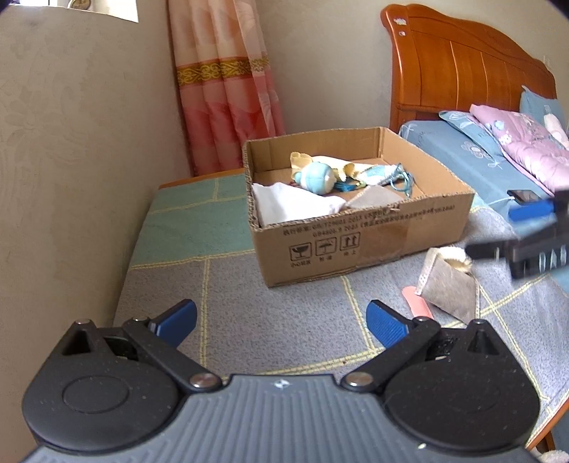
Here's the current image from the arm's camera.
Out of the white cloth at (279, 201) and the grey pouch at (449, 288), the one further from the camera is the white cloth.
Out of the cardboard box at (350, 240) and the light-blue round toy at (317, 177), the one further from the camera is the light-blue round toy.
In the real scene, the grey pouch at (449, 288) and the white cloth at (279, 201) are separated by 0.229 m, point to point.
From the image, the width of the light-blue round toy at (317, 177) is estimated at 0.049 m.
